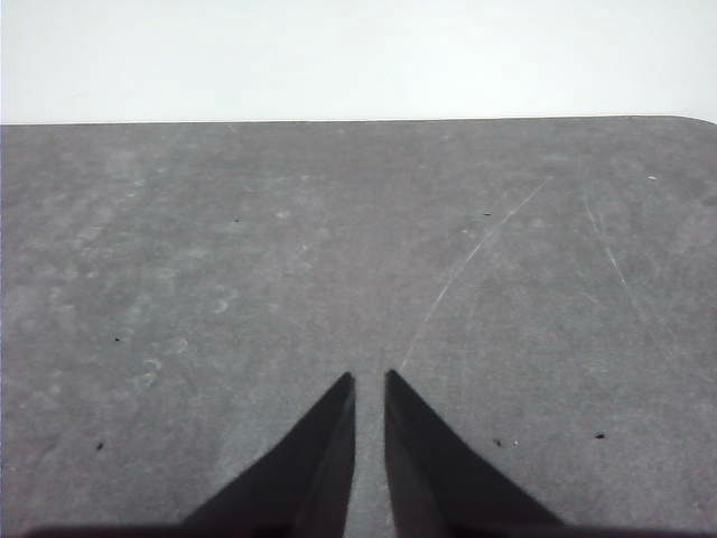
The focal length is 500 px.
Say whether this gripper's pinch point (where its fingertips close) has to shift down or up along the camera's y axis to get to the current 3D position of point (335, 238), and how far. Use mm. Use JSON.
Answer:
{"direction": "up", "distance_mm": 54}

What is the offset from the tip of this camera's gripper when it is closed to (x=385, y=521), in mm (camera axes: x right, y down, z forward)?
(7, 81, 97)

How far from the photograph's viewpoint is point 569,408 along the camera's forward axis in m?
0.274

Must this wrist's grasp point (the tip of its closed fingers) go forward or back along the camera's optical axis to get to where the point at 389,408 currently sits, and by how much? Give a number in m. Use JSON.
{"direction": "back", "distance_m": 0.019}

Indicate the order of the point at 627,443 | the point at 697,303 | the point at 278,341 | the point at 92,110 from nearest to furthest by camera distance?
the point at 627,443 < the point at 278,341 < the point at 697,303 < the point at 92,110

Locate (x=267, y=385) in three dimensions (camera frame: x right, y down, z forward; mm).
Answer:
(-57, 67, 286)

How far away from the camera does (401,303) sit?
351mm

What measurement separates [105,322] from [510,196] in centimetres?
36.9

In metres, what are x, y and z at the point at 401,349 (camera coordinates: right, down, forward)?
(0.021, 0.051, 0.312)

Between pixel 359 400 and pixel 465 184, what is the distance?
1.021 feet

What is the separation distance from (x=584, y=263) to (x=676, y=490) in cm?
19.5

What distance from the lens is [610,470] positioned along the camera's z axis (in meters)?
0.242

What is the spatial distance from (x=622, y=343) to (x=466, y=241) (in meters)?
0.147

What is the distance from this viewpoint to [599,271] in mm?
386

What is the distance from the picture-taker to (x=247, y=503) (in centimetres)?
7.1

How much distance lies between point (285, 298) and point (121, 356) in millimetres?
107

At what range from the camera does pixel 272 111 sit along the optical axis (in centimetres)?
67.5

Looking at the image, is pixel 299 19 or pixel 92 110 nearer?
pixel 299 19

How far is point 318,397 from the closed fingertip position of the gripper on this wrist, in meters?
0.164

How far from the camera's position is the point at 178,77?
2.121 ft

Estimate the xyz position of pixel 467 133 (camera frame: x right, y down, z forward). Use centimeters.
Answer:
(13.1, -17.4, 66.0)

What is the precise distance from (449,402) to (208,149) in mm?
454

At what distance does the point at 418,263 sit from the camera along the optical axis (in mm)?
394

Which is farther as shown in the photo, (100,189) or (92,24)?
(92,24)

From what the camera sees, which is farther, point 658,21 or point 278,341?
point 658,21

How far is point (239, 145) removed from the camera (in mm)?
616

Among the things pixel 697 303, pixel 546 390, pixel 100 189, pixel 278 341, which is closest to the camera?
pixel 546 390
